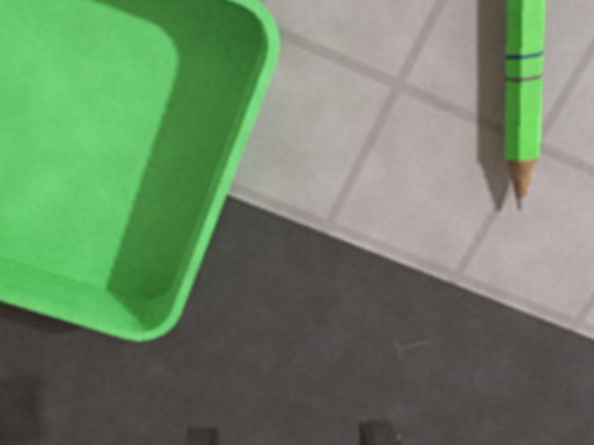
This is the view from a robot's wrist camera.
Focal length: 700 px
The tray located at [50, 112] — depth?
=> 18.5 cm or so.
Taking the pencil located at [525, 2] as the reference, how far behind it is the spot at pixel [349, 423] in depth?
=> 4.8 cm behind.
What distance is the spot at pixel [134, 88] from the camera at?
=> About 18.6 cm from the camera.
